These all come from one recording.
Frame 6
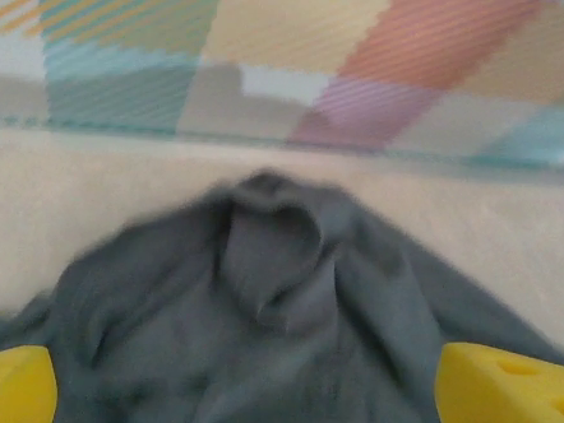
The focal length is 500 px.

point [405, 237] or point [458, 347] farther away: Point [405, 237]
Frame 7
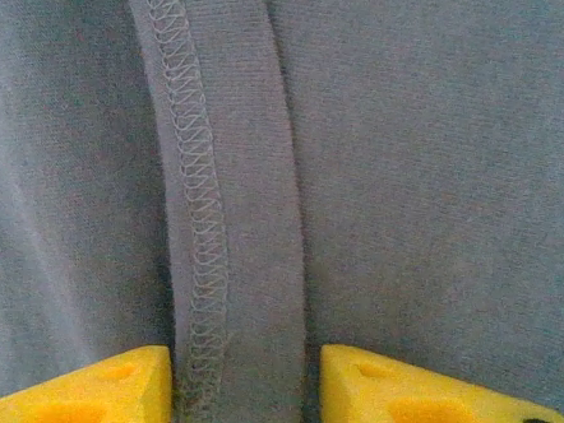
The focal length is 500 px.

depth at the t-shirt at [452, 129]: 3.2 in
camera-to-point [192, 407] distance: 3.7 in
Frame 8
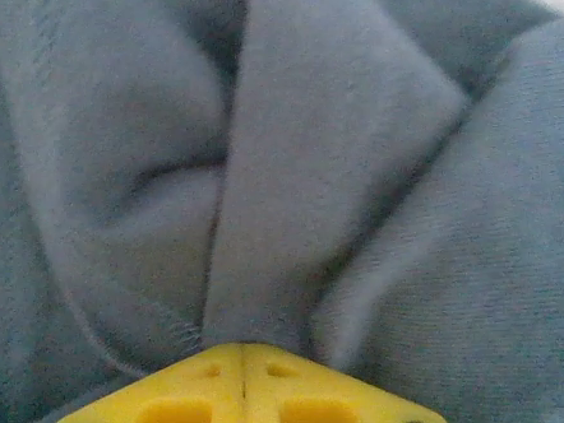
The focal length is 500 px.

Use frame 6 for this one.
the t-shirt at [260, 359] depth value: 12.0 in
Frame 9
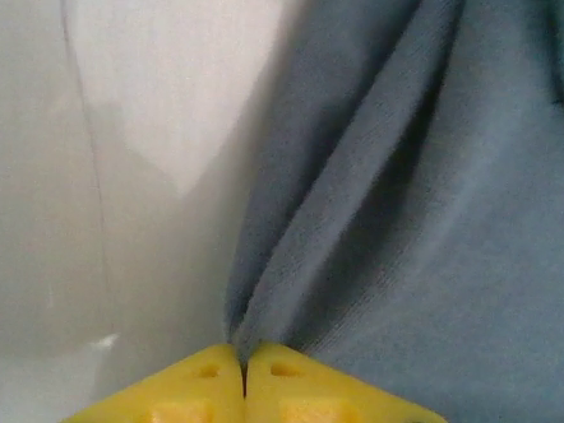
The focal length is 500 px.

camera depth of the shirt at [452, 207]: 4.0 in
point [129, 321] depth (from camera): 3.8 in
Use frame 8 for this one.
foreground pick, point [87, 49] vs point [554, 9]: Point [87, 49]
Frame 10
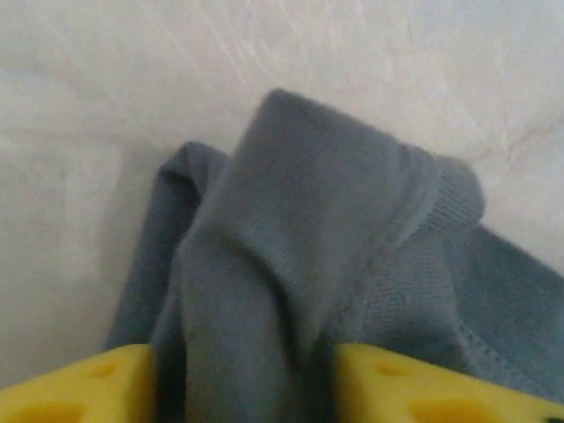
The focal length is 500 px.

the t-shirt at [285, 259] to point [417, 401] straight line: 1.2 in
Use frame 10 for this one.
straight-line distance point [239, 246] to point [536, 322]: 4.7 in
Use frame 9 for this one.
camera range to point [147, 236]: 3.6 in
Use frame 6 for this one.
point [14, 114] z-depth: 12.3 in
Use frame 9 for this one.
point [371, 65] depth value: 3.7 in
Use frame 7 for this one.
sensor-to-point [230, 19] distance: 3.1 in
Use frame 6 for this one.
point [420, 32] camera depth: 11.2 in
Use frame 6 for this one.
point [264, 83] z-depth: 12.3 in
